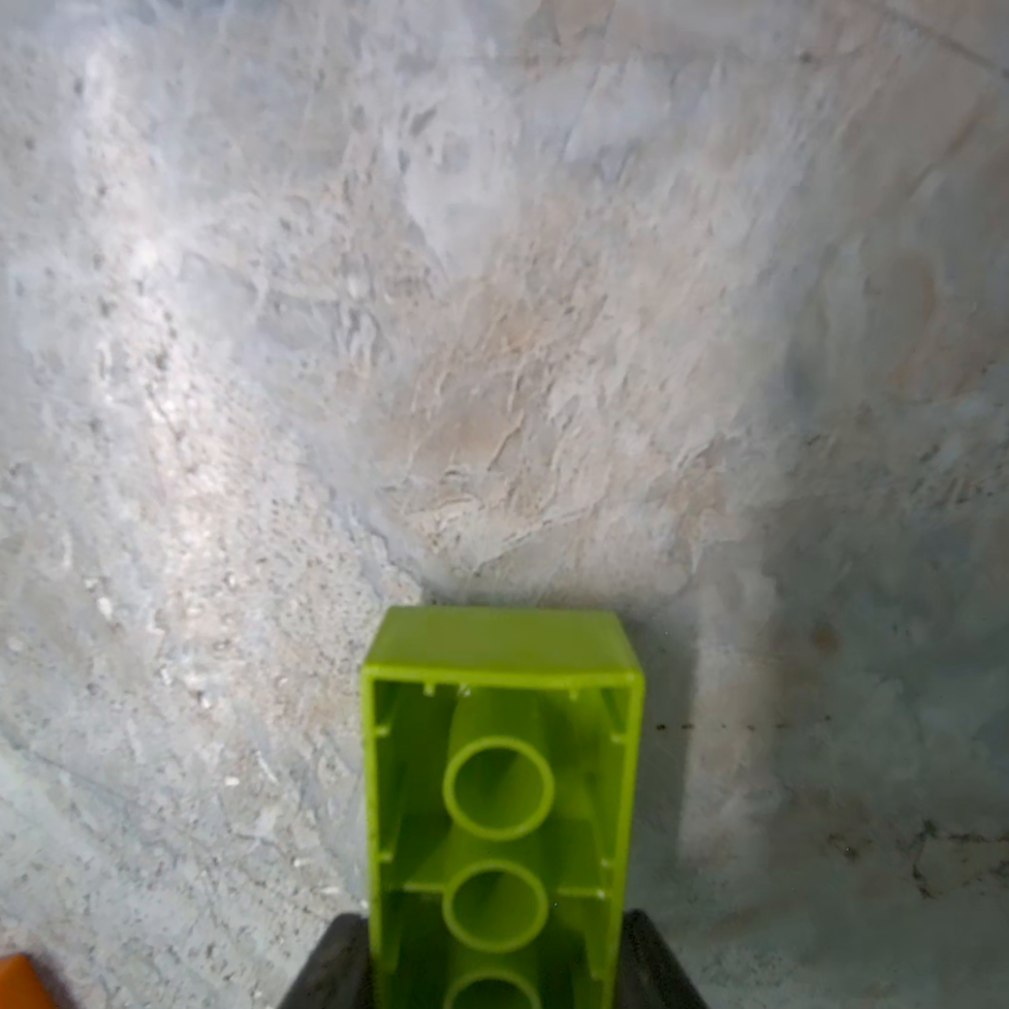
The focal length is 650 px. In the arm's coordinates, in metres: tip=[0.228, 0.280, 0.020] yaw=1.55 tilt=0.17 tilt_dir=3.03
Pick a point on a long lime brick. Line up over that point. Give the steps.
Long lime brick: at (499, 804)
Spot straight below the gripper: (480, 947)
Offset right in the picture: about 0.003 m
Offset up in the picture: about 0.023 m
Picture right, in the arm's axes = (cos(yaw), sin(yaw)) = (cos(1.55), sin(1.55)) = (0.021, 1.000)
Picture up, in the arm's axes = (-sin(yaw), cos(yaw)) = (-1.000, 0.021)
Move = offset right * picture right + offset up * picture up = 0.003 * (0.021, 1.000) + 0.023 * (-1.000, 0.021) = (-0.023, 0.003) m
New position = tip + move = (0.228, 0.280) + (-0.023, 0.003) = (0.205, 0.283) m
Distance to move = sqrt((-0.023)^2 + 0.003^2) = 0.023 m
Lined up already (within 0.02 m)? 0.023 >= 0.02, so no
